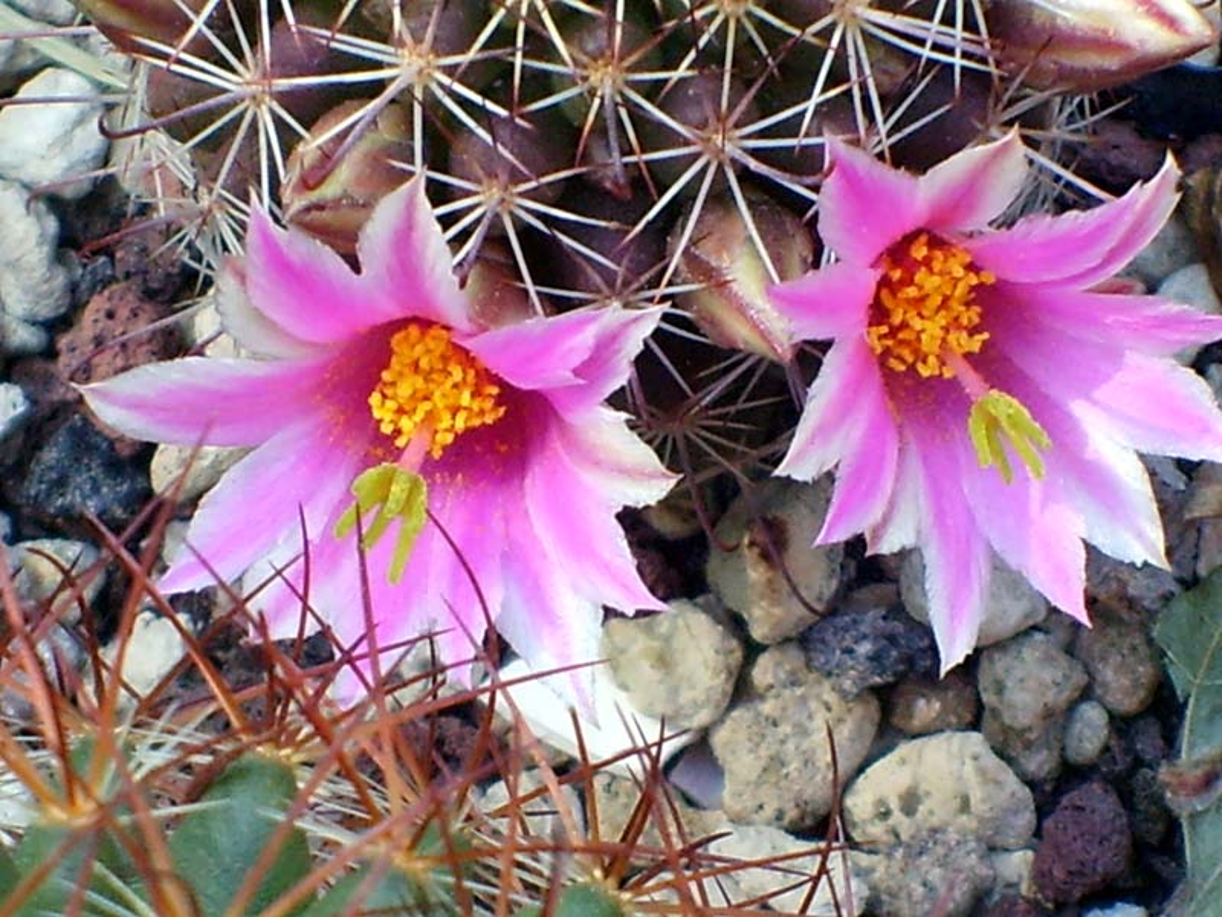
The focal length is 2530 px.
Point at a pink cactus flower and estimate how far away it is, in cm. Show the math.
Location: (405, 419)
Endpoints: (89, 387), (657, 602)
Size in pixels = √((657 − 89)² + (602 − 387)²) = 607 px
Physical size ≈ 3.5 cm
Depth = focal length × physical size / size in pixels = 2530 × 3.5 / 607 = 14.6 cm
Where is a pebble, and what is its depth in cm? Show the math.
Location: (940, 795)
Endpoints: (845, 795), (1030, 793)
Size in pixels = √((1030 − 845)² + (795 − 793)²) = 185 px
Physical size ≈ 1.2 cm
Depth = focal length × physical size / size in pixels = 2530 × 1.2 / 185 = 16.4 cm
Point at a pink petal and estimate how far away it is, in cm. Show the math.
Location: (947, 540)
Endpoints: (932, 414), (963, 659)
Size in pixels = √((963 − 932)² + (659 − 414)²) = 247 px
Physical size ≈ 1.4 cm
Depth = focal length × physical size / size in pixels = 2530 × 1.4 / 247 = 14.3 cm
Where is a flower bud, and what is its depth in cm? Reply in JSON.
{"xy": [741, 274], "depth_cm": 13.9}
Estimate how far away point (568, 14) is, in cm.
13.9
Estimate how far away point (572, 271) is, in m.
0.145
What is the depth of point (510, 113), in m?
0.138
